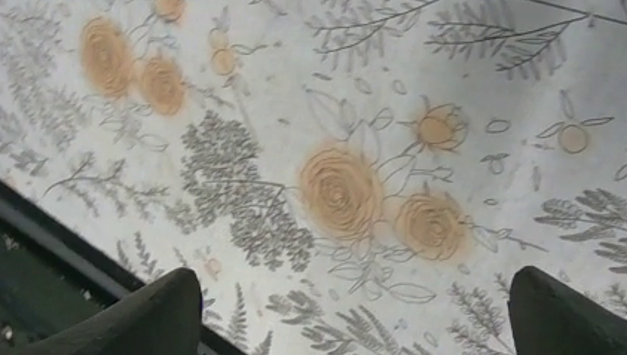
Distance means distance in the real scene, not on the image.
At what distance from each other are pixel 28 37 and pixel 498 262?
11.05 inches

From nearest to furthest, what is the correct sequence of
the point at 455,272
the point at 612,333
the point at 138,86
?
the point at 612,333, the point at 455,272, the point at 138,86

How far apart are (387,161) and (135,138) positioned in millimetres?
146

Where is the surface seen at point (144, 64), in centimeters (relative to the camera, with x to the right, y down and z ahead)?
(-8.0, -5.4, 31.4)

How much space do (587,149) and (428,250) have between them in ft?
0.24

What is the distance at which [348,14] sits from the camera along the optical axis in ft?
0.79

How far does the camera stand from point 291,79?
26.3 centimetres

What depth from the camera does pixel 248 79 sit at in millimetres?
277

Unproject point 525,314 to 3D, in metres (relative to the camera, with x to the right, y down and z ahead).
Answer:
(0.045, 0.029, 0.133)

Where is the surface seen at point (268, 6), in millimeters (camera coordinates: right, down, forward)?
(-18, -68, 261)

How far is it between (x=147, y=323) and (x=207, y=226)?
0.674 ft

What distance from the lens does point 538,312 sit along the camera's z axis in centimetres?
12.2

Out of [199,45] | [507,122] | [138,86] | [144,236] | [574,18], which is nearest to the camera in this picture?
[574,18]

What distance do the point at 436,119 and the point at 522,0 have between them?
0.05m

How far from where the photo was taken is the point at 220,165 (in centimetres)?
30.1

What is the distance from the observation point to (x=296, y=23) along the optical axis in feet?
0.84

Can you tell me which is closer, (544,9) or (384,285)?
(544,9)

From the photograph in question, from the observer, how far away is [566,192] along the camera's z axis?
0.681ft

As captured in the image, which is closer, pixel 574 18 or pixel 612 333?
pixel 612 333

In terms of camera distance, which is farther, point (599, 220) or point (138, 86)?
point (138, 86)

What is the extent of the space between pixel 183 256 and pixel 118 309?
22.4cm

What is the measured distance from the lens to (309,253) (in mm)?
283

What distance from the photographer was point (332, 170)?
0.26m
